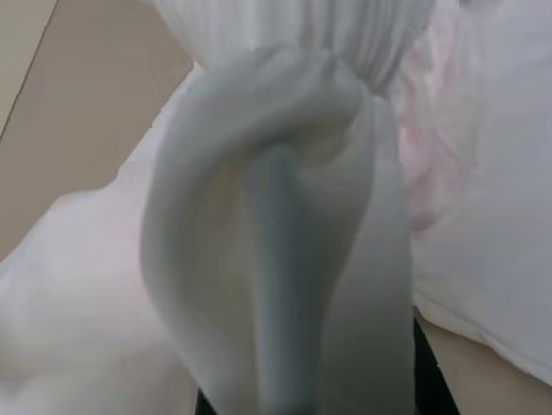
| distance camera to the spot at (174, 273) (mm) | 71 |
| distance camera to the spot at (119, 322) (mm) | 138 |
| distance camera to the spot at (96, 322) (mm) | 139 |
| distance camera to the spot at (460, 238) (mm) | 155 |
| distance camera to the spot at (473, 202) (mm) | 160 |
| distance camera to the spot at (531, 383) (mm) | 133 |
